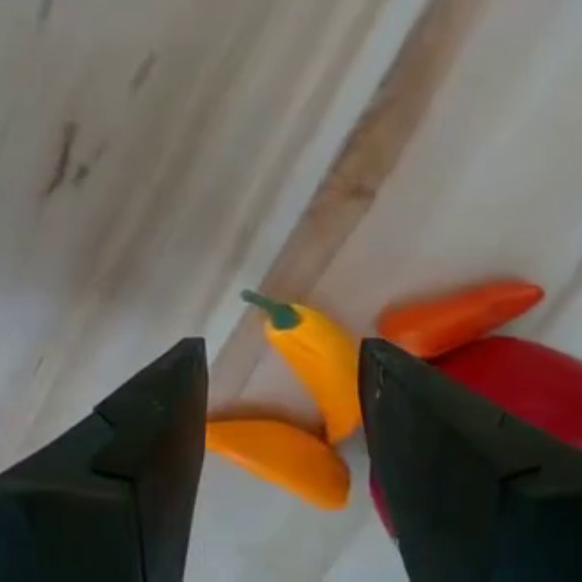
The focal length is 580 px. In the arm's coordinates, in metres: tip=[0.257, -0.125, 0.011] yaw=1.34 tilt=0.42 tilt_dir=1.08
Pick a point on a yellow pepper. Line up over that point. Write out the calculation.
Yellow pepper: pixel (317, 367)
Where the gripper would land: (240, 310)
Offset right in the image ≈ 0.014 m
Offset up in the image ≈ -0.012 m
Image right, in the arm's axes = (cos(yaw), sin(yaw)) = (cos(1.34), sin(1.34)) = (0.229, 0.973)
Image up, in the arm's axes = (-sin(yaw), cos(yaw)) = (-0.973, 0.229)
Move = offset right × image right + offset up × image up = 0.014 × (0.229, 0.973) + (-0.012) × (-0.973, 0.229) = (0.015, 0.011) m
New position = tip + move = (0.257, -0.125) + (0.015, 0.011) = (0.272, -0.114) m
Length of the move = √(0.015² + 0.011²) = 0.019 m
Lined up already (within 0.02 m)? 0.019 < 0.02, so yes
